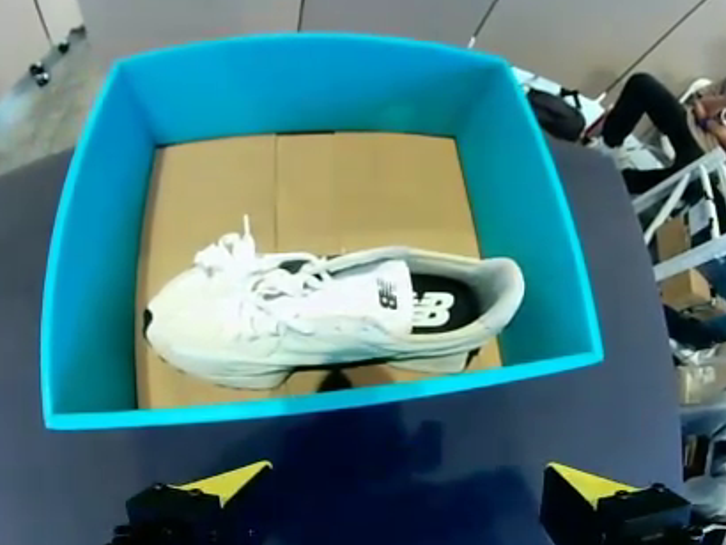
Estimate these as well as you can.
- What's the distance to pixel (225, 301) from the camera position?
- Around 25.1 centimeters.
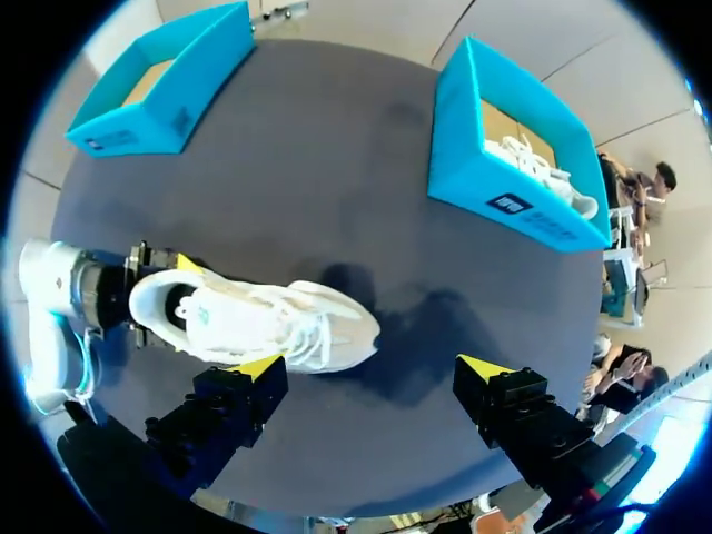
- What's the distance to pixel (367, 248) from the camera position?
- Around 30.9 centimeters.
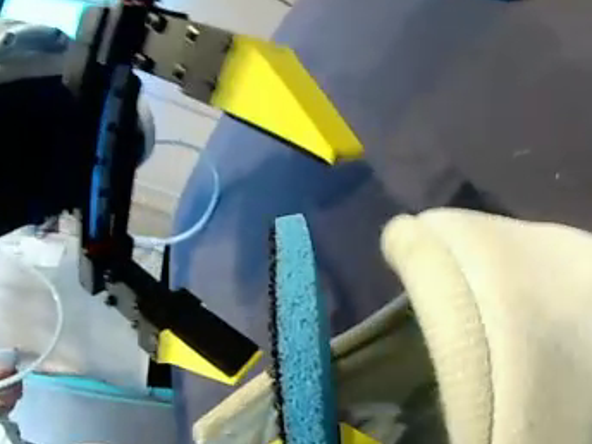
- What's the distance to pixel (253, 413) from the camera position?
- Around 10.0 centimeters.
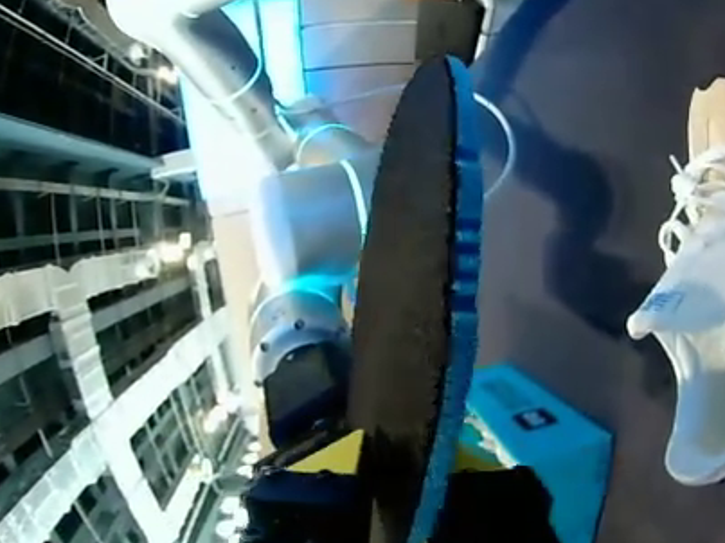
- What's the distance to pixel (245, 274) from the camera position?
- Around 243.5 centimeters.
